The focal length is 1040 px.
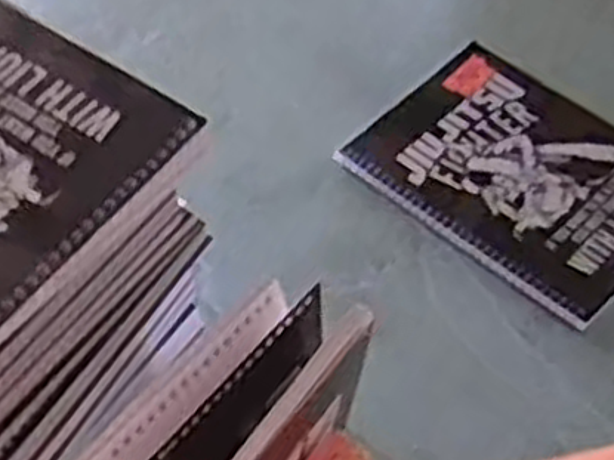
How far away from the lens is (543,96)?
2.433 ft

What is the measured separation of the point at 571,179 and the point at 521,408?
0.179 m

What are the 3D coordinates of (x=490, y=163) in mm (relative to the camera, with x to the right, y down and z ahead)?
(121, -44, 697)

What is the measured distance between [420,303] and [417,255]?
1.61 inches

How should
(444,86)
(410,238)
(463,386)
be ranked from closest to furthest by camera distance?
1. (463,386)
2. (410,238)
3. (444,86)

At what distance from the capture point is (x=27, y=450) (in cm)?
47.0

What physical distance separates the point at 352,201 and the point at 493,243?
9.2 cm

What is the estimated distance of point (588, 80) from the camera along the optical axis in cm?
74.1

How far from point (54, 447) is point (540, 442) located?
0.875 ft

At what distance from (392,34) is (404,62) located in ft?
0.119

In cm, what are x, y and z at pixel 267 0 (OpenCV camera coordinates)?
(-3.1, -17.6, 81.2)

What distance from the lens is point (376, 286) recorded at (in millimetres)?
619

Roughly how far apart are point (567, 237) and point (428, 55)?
0.590ft

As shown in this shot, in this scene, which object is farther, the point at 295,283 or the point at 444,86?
the point at 444,86

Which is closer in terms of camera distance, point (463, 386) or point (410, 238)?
point (463, 386)

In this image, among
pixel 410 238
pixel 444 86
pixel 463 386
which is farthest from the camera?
pixel 444 86

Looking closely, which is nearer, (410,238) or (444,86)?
(410,238)

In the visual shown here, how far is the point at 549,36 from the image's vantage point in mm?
759

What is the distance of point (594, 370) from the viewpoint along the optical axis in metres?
0.608

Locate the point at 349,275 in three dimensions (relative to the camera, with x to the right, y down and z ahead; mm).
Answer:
(25, 28, 624)

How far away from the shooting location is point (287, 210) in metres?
0.656

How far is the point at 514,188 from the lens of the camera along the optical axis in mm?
685

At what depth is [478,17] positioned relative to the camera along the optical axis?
780 mm
